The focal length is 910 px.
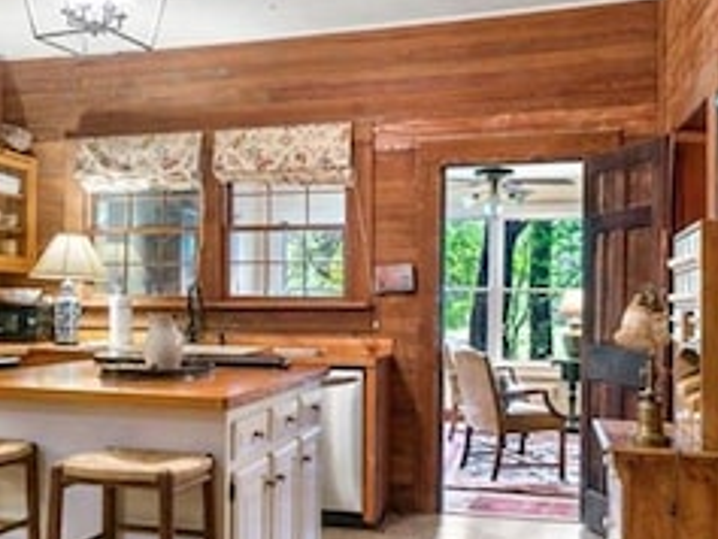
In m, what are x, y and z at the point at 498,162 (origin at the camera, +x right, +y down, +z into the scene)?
(0.75, -0.58, 5.35)

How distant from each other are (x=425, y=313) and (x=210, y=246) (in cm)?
140

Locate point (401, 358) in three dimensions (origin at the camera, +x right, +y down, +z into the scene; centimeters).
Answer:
(22, 54, 537)

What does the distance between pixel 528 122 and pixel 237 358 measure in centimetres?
217

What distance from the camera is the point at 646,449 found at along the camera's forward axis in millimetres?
2894

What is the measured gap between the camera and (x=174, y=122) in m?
5.77

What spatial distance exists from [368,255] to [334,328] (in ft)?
1.57

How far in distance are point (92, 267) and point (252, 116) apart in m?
1.36

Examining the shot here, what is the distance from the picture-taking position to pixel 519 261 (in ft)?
32.8

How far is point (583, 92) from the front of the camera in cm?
531

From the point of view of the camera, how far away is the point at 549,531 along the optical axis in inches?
195

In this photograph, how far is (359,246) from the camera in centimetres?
550

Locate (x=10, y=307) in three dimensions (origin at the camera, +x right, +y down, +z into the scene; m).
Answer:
(-2.18, 0.24, 5.41)

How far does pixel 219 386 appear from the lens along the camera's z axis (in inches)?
109

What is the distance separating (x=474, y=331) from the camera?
996 centimetres

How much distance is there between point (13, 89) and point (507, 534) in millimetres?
4251

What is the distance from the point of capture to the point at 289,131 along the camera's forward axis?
5549mm

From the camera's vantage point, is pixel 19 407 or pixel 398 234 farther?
pixel 398 234

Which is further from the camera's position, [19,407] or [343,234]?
[343,234]

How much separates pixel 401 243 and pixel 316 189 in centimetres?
64
